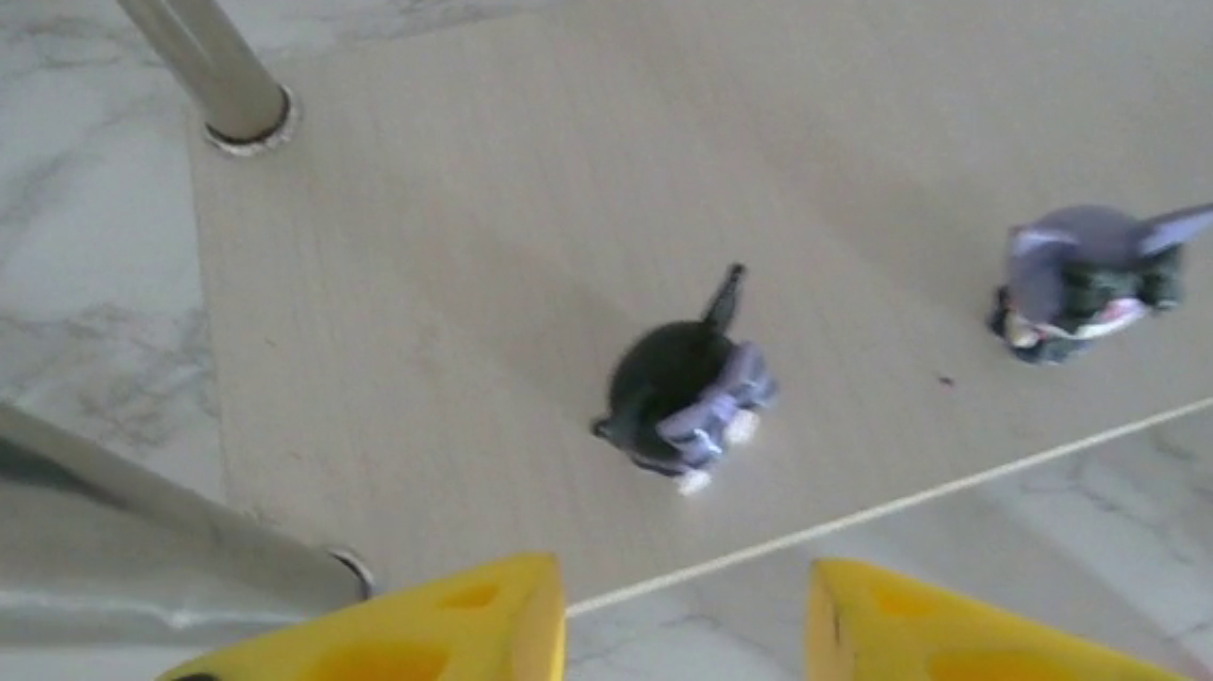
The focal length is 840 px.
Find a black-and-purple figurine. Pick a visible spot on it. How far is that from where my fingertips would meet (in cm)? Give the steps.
Where the fingertips would meet: pixel (688, 600), depth ≈ 9.5 cm
Black-and-purple figurine: pixel (1090, 267), depth ≈ 19.9 cm
Forward = object depth - fingertip depth = 19.9 - 9.5 = 10.4 cm
Right of the fingertips ≈ 9.7 cm
Down from the fingertips ≈ -4.7 cm
Total distance = √(forward² + right² + down²) = √(10.4² + 9.7² + (-4.7)²) = 15.0 cm
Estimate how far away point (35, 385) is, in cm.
30.2
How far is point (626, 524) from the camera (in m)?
0.226
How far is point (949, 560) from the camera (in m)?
0.288
